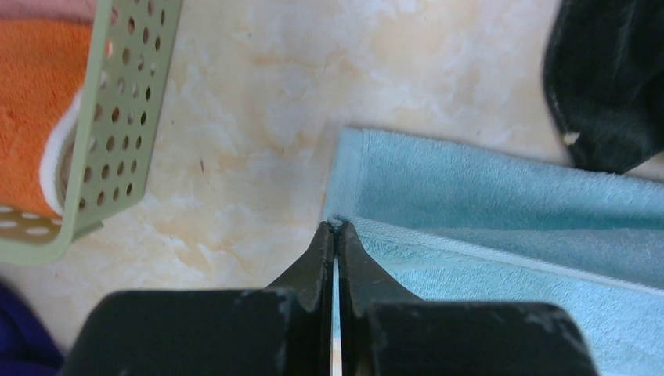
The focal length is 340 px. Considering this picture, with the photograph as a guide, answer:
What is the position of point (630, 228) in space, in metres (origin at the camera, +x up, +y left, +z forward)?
(-0.029, -0.214, 0.244)

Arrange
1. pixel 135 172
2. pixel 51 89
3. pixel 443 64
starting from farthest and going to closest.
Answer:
1. pixel 443 64
2. pixel 135 172
3. pixel 51 89

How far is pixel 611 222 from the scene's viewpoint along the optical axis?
0.24m

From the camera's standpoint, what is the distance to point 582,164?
236 mm

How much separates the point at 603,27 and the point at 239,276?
0.29m

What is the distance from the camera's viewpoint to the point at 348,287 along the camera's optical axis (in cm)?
8.0

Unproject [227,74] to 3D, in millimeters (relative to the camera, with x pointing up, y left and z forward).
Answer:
(76, 73, 223)

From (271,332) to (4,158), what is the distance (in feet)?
0.57

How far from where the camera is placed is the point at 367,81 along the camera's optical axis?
22.9 centimetres

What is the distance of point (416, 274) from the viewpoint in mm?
237

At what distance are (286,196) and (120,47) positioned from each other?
4.95 inches

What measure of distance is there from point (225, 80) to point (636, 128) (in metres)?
0.28

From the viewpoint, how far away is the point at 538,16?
229mm

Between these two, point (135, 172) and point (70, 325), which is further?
point (70, 325)

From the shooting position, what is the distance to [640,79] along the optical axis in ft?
0.68

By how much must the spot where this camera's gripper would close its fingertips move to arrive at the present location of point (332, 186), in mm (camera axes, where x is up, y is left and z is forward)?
(21, 4, 87)

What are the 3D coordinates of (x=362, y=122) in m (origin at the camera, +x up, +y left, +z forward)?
(0.045, -0.017, 0.232)

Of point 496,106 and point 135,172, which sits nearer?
point 135,172

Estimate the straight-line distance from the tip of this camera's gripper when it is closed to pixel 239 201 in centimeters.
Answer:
11.0

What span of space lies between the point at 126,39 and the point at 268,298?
0.18m

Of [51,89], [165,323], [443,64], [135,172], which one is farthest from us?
[443,64]

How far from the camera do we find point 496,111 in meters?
0.24

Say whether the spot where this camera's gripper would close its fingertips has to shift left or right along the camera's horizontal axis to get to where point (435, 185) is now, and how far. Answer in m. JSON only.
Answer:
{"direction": "right", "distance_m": 0.069}

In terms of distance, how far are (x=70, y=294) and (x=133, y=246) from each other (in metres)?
0.06

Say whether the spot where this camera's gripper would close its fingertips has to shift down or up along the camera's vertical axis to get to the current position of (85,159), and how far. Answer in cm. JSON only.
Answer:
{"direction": "up", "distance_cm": 3.2}

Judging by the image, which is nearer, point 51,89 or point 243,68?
point 51,89

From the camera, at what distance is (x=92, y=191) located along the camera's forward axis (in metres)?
0.17
